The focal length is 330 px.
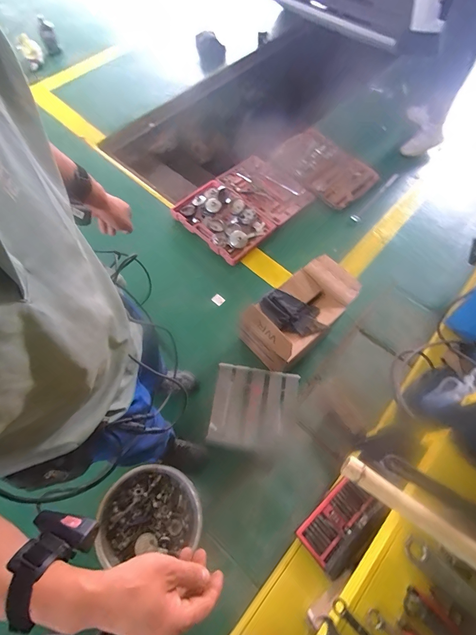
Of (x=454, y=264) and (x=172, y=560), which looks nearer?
(x=172, y=560)

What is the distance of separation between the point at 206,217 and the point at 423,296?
114.8cm

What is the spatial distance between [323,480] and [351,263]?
105.0 centimetres

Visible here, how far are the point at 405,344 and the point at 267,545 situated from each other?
98.3cm

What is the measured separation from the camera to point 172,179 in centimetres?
225.9

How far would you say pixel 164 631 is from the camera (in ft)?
1.07

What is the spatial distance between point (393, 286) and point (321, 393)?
667 mm

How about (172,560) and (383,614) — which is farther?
(383,614)

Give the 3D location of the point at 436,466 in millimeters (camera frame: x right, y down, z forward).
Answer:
(414, 311, 687)

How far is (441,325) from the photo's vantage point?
1.28m

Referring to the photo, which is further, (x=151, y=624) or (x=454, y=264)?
(x=454, y=264)

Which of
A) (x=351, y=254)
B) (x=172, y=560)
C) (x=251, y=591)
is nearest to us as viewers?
(x=172, y=560)

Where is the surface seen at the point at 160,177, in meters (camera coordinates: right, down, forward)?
(-0.533, -0.961, 2.264)

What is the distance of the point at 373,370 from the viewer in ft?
4.76

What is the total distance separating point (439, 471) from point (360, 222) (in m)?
1.43

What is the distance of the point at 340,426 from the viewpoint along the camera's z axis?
132.2 centimetres

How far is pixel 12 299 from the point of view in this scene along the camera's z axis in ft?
0.83

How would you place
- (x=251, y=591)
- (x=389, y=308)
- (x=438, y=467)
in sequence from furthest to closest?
(x=389, y=308)
(x=251, y=591)
(x=438, y=467)

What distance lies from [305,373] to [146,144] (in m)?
1.93

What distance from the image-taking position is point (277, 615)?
2.977 ft

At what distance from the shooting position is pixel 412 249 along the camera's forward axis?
5.643 ft

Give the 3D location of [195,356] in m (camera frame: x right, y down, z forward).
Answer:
(-0.185, 0.170, 1.450)

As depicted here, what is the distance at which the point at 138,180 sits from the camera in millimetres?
1912
